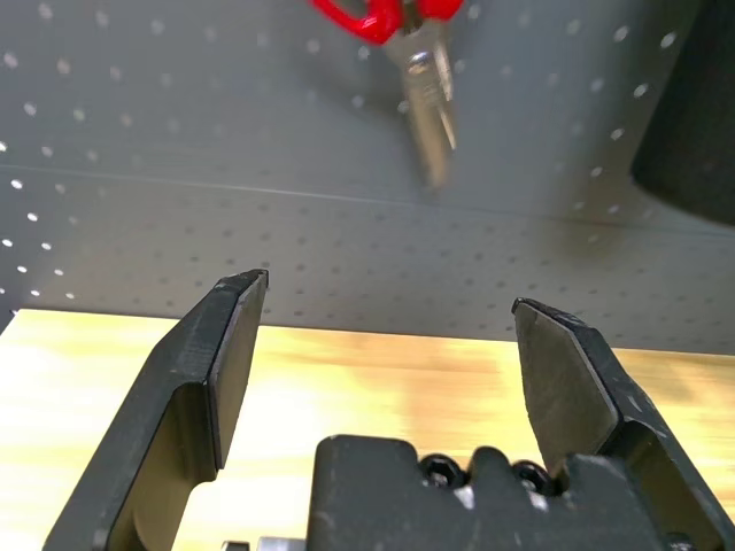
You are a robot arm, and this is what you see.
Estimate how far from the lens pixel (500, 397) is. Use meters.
0.330
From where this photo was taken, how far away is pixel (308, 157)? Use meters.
0.257
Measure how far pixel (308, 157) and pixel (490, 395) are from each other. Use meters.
0.212
